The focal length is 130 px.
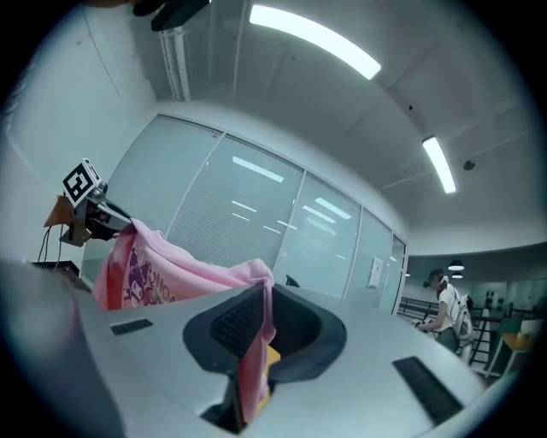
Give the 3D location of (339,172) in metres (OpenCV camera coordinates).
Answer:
(1.041, -0.735, 1.732)

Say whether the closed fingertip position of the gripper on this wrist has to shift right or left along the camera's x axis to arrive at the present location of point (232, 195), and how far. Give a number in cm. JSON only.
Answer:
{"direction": "left", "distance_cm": 36.8}

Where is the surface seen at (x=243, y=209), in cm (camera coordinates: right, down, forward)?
(-27.1, -12.0, 125.4)

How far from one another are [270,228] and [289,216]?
0.257 m

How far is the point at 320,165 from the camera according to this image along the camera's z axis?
1.637 meters

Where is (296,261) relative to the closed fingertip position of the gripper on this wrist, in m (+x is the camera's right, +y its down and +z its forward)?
(0.281, 0.376, 1.221)

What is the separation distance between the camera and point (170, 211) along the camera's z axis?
3.408 feet

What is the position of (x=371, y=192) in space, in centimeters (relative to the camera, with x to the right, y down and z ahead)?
(177.9, -50.0, 190.6)

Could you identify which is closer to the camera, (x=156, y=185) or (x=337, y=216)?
(x=156, y=185)

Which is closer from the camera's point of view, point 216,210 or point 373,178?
point 216,210

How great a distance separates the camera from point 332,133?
1.815 metres

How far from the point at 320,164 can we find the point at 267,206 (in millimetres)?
1015

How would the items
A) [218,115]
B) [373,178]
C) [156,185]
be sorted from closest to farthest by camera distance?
[156,185], [218,115], [373,178]

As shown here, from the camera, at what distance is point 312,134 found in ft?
5.556

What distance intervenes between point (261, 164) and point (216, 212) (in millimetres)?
728

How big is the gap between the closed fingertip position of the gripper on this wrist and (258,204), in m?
1.226

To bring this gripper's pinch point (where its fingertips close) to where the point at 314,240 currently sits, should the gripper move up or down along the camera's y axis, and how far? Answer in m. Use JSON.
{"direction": "down", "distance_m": 0.173}

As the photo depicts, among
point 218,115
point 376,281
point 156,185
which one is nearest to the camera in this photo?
point 156,185

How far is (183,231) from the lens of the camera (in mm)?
1063

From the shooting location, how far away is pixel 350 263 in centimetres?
154.9

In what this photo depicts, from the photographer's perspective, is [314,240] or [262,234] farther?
[314,240]

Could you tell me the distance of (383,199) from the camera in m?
2.003

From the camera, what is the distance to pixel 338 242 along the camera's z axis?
153.0 cm

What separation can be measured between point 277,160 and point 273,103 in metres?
1.070

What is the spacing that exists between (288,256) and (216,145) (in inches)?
57.01

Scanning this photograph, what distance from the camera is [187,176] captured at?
3.705 feet

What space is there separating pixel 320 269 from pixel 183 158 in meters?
1.955
